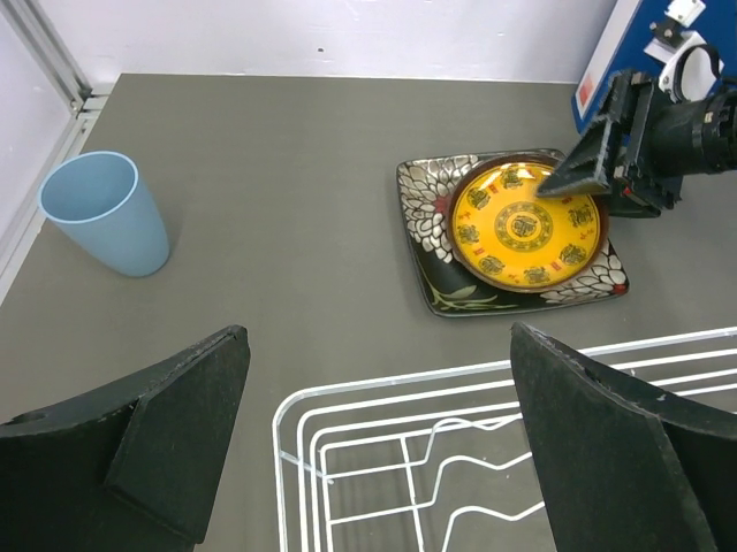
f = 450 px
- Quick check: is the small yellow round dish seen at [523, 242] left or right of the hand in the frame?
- Right.
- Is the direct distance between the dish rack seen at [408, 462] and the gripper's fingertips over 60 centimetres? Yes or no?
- No.
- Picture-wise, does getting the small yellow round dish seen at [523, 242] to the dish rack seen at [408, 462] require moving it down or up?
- Down.
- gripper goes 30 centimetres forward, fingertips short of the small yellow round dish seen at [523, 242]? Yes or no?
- No.
